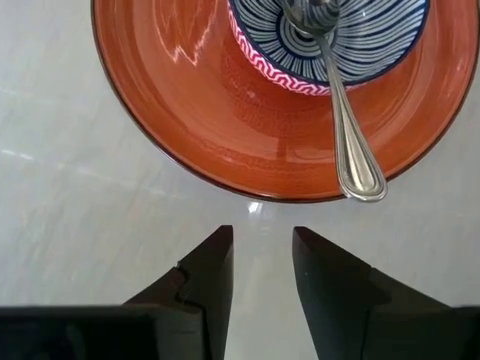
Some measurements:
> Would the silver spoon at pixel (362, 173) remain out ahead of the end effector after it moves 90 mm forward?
No
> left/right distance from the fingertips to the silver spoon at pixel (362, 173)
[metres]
Laterally, the silver spoon at pixel (362, 173) lies away from the gripper tips by 0.044 m right.
